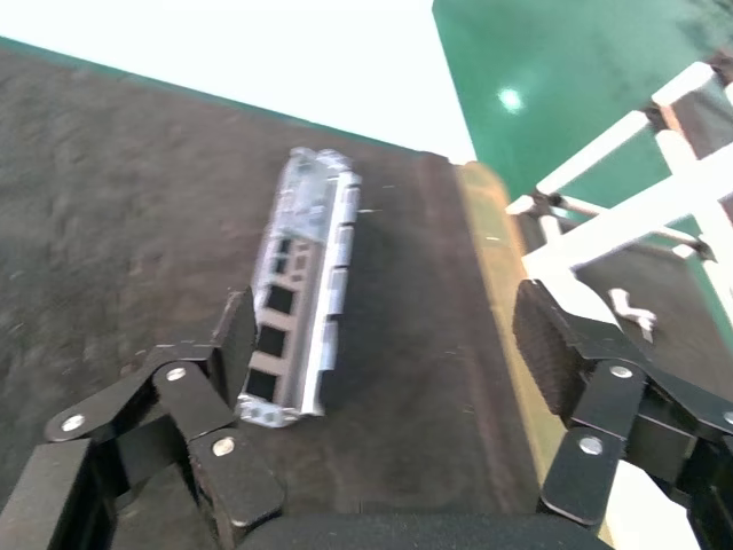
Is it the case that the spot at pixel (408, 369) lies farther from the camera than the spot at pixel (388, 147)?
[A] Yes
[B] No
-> B
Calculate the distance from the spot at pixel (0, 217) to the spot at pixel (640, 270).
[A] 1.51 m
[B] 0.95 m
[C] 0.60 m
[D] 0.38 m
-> A
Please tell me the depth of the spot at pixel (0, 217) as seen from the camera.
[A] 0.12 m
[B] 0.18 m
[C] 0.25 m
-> B
